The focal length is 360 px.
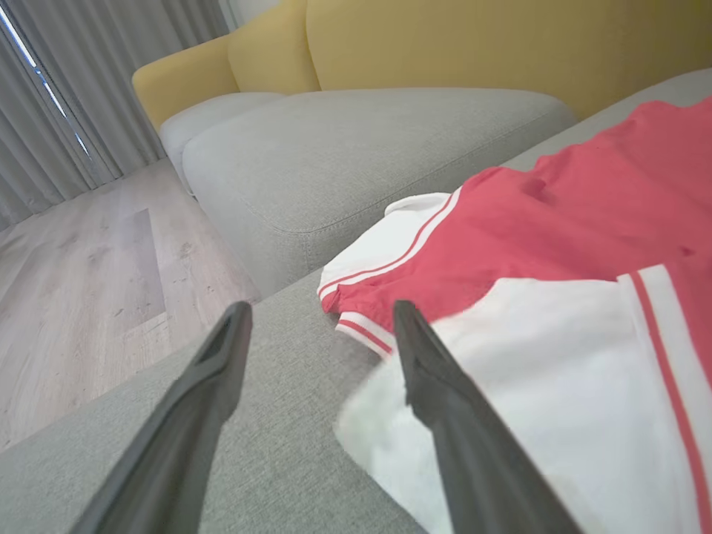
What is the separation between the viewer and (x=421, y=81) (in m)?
0.95

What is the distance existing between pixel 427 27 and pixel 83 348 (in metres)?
1.24

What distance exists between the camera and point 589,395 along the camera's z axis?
0.14 meters

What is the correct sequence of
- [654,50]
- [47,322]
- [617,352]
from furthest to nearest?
[47,322] → [654,50] → [617,352]

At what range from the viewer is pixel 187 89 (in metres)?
2.20

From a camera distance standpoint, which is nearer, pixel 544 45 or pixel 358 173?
pixel 358 173

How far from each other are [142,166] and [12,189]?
3.276ft

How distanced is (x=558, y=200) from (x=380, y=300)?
16.4cm

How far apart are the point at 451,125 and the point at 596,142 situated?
28.6 cm

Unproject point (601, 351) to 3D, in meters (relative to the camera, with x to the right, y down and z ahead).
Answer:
(0.098, 0.034, 0.150)

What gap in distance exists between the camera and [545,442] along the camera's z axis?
0.446 feet

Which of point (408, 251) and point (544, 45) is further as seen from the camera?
point (544, 45)

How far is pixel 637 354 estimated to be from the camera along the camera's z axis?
14.5cm

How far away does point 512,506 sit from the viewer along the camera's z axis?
0.06 metres

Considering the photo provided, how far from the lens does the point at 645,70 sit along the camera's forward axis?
60.1 cm

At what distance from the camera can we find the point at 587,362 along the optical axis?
150 millimetres

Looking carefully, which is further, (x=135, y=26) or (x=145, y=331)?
(x=135, y=26)

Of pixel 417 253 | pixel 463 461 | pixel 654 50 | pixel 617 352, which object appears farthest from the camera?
pixel 654 50

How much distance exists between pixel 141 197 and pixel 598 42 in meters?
2.32

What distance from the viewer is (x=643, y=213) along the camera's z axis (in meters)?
0.23

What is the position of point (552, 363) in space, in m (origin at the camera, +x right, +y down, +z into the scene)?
(0.080, 0.039, 0.153)

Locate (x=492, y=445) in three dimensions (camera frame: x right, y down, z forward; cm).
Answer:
(2.4, 3.1, 6.3)

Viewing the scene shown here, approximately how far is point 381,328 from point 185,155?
1207mm
